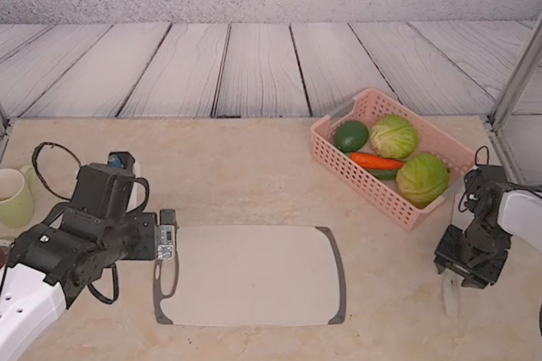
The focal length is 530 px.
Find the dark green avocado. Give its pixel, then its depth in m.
(350, 136), 1.150 m
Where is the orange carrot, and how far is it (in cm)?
(371, 162), 111.6 cm
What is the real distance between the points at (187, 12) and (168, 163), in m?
0.324
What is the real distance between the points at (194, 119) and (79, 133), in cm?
27.0
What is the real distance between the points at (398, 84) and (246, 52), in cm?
36.1
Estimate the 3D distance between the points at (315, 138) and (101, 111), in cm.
51.6
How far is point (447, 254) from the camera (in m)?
0.876
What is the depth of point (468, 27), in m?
1.089
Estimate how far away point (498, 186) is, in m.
0.731
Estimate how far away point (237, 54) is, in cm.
113.7
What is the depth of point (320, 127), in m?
1.117
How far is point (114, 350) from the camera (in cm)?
89.2
